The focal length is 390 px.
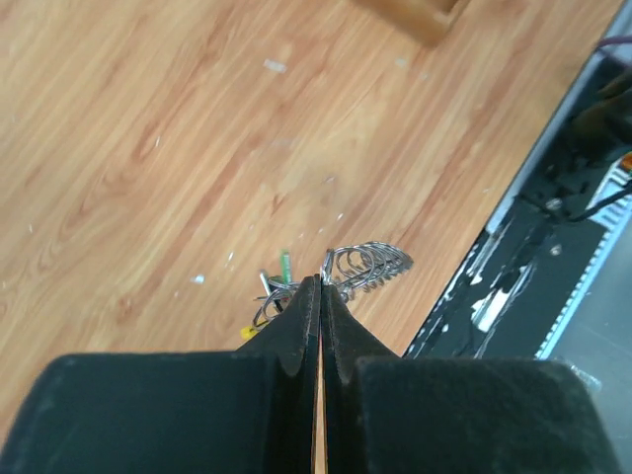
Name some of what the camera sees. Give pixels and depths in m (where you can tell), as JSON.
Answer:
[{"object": "yellow tag", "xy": [246, 333]}, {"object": "green tag", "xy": [285, 265], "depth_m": 0.413}, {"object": "silver keys", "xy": [371, 266]}]

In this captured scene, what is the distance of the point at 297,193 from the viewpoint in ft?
1.39

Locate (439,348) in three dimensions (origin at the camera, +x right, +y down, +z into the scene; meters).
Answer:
(0.126, 0.115, 0.411)

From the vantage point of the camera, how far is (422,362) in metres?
0.04

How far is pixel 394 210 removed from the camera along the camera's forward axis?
424 millimetres

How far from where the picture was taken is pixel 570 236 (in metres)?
0.42

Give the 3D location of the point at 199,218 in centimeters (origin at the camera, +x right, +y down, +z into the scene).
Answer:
(-13.3, -2.4, 41.9)

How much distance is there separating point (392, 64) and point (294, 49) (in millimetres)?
113

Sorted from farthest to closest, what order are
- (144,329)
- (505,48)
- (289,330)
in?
(505,48) → (144,329) → (289,330)

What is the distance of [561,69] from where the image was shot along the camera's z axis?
444 mm

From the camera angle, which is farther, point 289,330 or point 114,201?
point 114,201

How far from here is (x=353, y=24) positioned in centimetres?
44.4

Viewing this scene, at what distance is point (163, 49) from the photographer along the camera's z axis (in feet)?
1.43

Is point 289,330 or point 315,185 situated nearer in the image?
point 289,330

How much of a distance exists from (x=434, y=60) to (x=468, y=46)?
0.144ft

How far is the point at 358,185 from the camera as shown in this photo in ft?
1.40

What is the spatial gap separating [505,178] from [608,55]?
192 millimetres

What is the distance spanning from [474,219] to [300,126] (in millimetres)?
219
